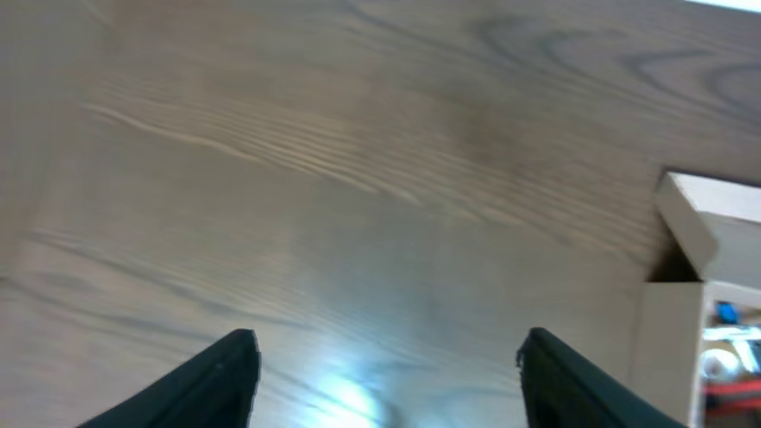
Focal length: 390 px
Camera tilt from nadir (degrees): 11
